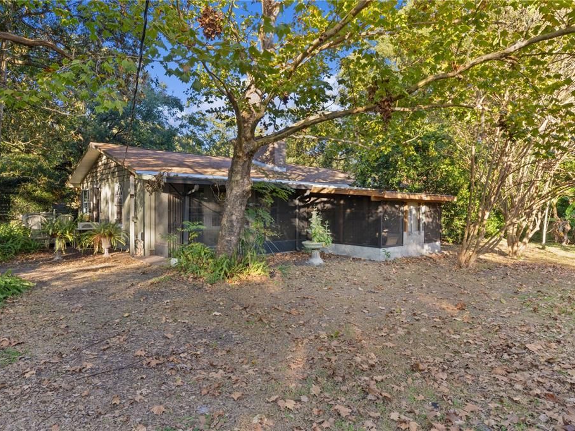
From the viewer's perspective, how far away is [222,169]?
38.7ft

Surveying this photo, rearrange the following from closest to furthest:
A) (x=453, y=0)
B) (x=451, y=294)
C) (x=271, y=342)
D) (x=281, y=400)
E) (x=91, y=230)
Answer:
(x=281, y=400)
(x=271, y=342)
(x=453, y=0)
(x=451, y=294)
(x=91, y=230)

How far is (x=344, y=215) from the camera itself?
12.3 m

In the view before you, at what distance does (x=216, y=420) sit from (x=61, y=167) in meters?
18.6

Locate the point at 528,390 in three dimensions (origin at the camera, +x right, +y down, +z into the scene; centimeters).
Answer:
(232, 169, 346)

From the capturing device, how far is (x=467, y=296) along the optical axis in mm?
6999

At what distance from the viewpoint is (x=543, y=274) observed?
9.46m

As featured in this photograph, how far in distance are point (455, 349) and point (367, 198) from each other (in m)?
7.68

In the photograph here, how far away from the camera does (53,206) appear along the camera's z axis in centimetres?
1685

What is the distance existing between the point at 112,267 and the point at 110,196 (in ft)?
15.6

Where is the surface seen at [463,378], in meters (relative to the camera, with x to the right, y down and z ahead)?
(1.82, 1.69, 3.69)

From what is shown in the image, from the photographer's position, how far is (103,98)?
4.33 metres

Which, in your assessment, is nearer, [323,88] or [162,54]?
[162,54]

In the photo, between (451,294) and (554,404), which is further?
(451,294)

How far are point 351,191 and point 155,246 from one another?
6319 mm

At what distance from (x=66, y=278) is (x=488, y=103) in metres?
10.0

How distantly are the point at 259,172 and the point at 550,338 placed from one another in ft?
29.3

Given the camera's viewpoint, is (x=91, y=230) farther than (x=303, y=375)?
Yes

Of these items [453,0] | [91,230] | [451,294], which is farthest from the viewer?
[91,230]

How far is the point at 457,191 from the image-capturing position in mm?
14930

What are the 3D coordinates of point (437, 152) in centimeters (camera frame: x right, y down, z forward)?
(579, -244, 1378)

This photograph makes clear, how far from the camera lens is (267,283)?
6974mm

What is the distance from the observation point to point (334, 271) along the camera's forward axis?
9.04 m
